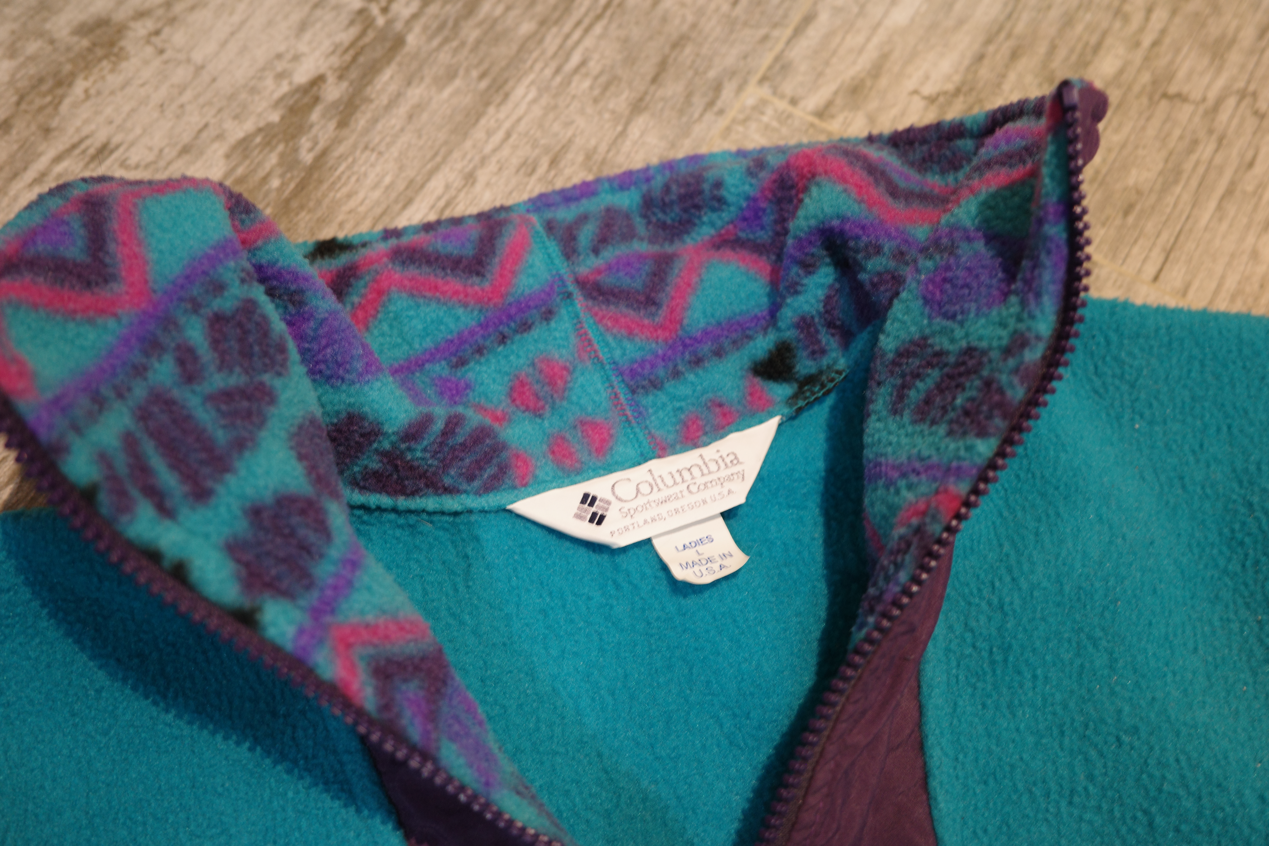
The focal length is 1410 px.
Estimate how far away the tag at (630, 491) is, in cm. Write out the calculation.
Opposite edges: (507, 508), (781, 418)
True size ≈ 7.1 cm
Apparent size = √((781 − 507)² + (508 − 418)²) = 288 px
Depth = focal length × true size / apparent size = 1410 × 7.1 / 288 = 34.8 cm
